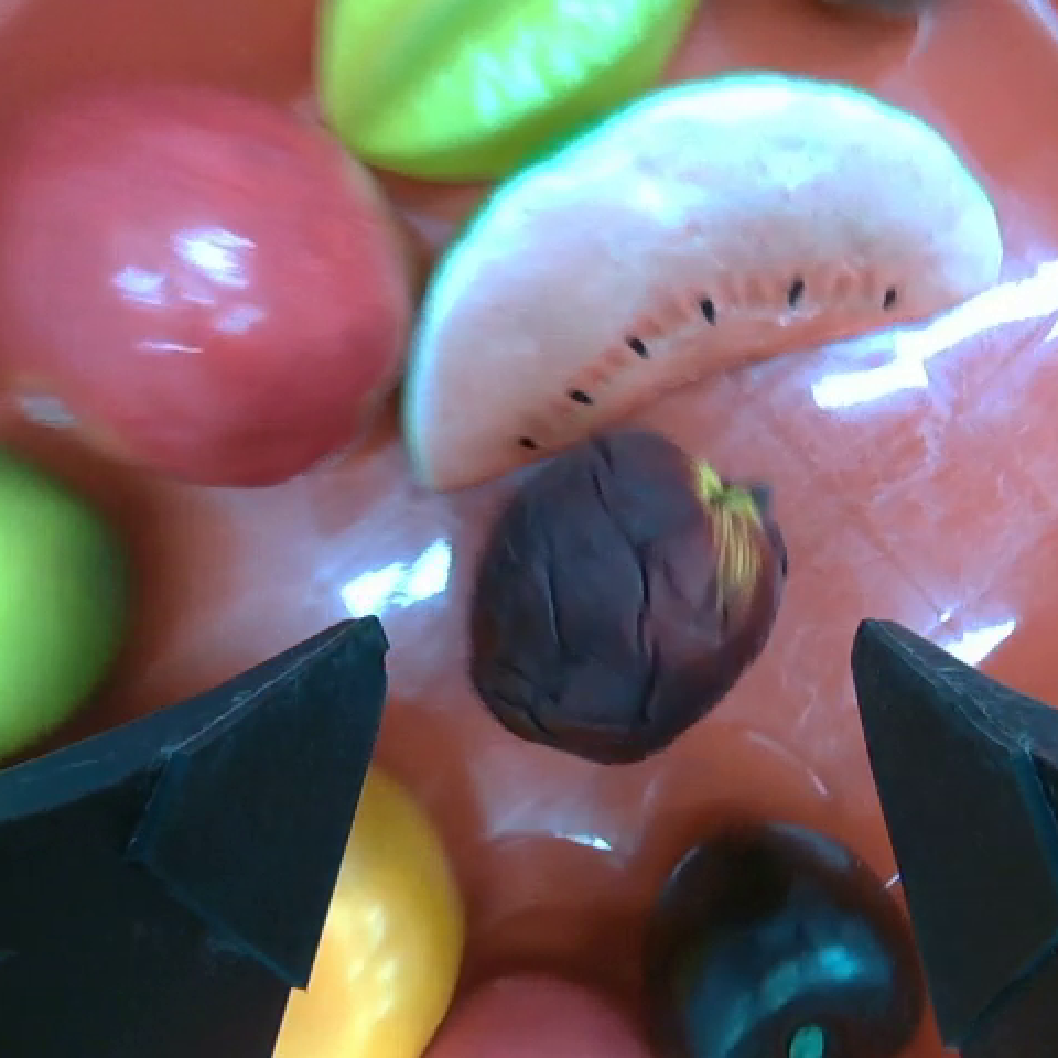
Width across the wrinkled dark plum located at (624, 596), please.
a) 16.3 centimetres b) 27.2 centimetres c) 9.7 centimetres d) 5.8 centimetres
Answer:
d
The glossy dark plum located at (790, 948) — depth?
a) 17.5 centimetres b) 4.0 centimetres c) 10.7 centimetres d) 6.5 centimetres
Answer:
a
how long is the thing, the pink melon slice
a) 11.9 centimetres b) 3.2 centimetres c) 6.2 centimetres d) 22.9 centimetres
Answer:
a
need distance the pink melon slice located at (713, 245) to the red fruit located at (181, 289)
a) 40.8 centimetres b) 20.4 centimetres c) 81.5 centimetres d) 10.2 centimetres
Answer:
d
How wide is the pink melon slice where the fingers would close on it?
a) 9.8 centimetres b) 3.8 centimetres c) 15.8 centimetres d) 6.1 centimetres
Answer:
d
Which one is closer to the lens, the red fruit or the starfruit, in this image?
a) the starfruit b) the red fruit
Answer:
b
